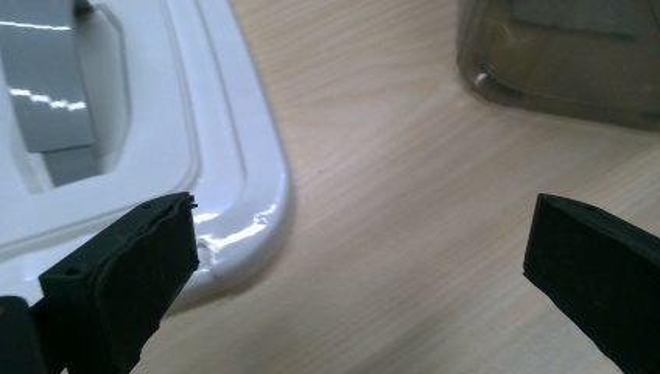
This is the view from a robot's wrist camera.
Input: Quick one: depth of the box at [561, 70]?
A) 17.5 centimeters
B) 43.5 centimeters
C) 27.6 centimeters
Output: A)
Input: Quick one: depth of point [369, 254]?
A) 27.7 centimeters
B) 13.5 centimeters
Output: B)
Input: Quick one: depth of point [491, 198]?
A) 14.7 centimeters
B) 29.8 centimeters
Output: A)
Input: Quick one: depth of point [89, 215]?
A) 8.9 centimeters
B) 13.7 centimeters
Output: B)
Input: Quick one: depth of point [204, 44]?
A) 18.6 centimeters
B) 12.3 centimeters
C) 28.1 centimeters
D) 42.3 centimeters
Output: A)
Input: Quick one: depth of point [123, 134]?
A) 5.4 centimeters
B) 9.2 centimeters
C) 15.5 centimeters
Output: C)
